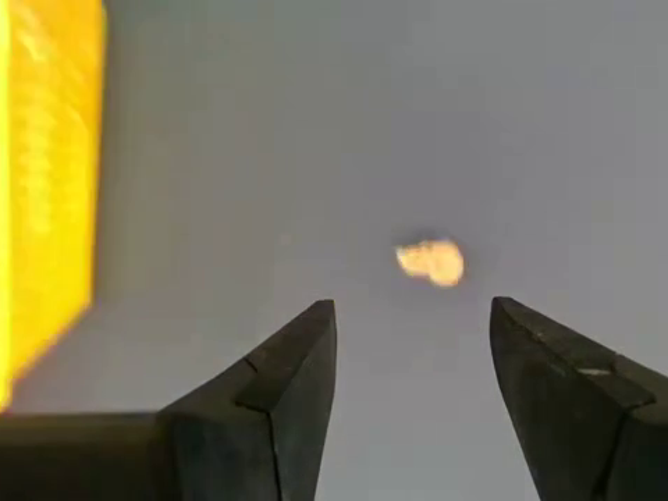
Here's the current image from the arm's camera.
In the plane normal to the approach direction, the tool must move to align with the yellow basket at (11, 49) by 107 millimeters left and 64 millimeters up.
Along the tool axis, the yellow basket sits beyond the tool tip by 37 millimeters.
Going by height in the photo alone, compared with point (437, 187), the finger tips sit lower.
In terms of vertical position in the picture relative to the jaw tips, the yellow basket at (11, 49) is further up.
